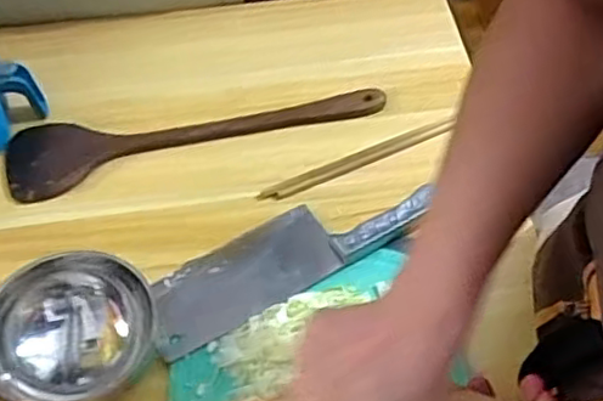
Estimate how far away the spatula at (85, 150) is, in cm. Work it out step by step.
Endpoints: (7, 187), (377, 90)
Actual size ≈ 38.5 cm
Size in the image = √((377 - 7)² + (187 - 90)²) = 383 px
Focal length ≈ 740 px
Distance = focal length · actual size / size in the image = 740 · 38.5 / 383 = 74.4 cm
